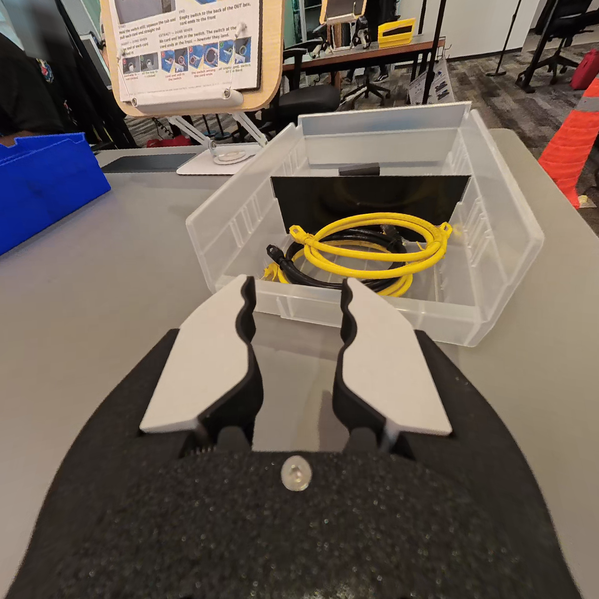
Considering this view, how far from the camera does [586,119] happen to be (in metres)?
1.17

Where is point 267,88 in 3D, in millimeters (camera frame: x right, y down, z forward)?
(-49, -319, 379)

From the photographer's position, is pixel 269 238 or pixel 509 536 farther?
pixel 269 238

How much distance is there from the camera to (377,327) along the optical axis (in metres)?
0.09

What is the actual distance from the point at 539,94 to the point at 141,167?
166.42 inches

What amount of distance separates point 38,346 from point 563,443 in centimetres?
43.9

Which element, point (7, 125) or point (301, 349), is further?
point (7, 125)

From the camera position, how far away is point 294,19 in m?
4.50

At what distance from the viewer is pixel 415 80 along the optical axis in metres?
1.82

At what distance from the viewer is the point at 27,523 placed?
0.16 metres

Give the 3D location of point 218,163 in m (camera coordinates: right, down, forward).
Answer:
(-0.178, -0.298, 0.552)

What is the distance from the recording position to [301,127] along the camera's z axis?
0.36 metres

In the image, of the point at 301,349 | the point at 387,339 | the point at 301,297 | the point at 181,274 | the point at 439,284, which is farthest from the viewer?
the point at 181,274

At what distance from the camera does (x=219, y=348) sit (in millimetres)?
82

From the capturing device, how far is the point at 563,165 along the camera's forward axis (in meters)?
1.29

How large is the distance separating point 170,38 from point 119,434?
1.942 feet

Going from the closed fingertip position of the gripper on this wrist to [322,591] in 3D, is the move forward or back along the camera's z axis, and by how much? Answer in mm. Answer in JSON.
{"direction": "back", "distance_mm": 106}

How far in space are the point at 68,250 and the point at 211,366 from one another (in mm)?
461

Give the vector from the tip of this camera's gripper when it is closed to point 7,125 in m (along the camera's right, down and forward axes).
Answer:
(-1.138, -0.668, 0.836)

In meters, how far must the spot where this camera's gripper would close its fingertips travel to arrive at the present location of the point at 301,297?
0.05

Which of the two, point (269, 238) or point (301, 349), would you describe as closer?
point (301, 349)

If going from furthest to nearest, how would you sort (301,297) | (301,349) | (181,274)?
(181,274) → (301,349) → (301,297)

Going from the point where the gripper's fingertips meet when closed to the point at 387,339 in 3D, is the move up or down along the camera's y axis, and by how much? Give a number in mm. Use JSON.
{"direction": "down", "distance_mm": 24}

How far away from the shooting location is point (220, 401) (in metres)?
0.07

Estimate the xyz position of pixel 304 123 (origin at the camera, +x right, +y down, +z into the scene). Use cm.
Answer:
(0.6, -24.7, 35.2)

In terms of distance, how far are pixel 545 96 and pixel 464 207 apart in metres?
4.12

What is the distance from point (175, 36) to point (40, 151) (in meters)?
0.29
